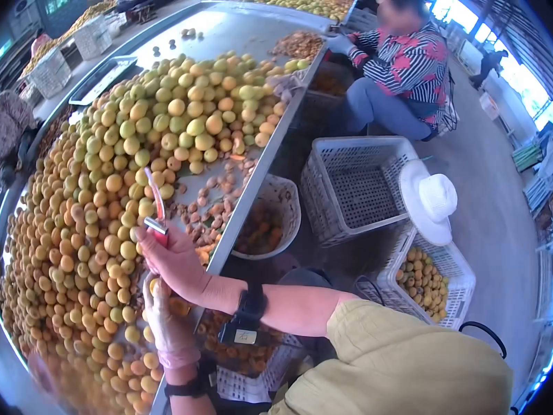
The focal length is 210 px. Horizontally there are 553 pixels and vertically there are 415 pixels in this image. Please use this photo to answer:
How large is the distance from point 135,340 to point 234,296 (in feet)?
0.986

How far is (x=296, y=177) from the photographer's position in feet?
3.218

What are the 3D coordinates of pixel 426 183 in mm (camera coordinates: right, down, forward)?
(617, -100, 712)

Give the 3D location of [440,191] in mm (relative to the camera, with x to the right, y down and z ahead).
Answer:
(647, -64, 650)

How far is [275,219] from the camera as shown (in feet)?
2.661

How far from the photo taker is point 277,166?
1.070m

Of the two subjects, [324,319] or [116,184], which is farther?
[116,184]

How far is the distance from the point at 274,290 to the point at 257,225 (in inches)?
20.64

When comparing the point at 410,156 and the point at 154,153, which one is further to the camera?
the point at 410,156

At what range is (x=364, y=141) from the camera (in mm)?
818

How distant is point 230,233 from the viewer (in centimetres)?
39.6

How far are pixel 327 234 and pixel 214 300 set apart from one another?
1.941ft

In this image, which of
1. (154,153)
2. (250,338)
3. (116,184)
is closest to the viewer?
(250,338)

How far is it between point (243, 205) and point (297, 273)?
17.3 cm

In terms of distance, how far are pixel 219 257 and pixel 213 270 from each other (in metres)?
0.028

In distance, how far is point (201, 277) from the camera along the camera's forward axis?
0.252 metres

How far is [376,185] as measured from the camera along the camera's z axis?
1047 millimetres

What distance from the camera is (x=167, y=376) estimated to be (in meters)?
0.221

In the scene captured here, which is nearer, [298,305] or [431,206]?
[298,305]

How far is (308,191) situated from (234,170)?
0.464 metres

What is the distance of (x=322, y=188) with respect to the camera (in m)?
0.753

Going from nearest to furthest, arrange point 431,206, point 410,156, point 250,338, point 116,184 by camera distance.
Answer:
point 250,338 → point 116,184 → point 431,206 → point 410,156

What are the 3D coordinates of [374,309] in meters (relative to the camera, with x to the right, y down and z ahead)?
(0.122, 0.125, 0.221)
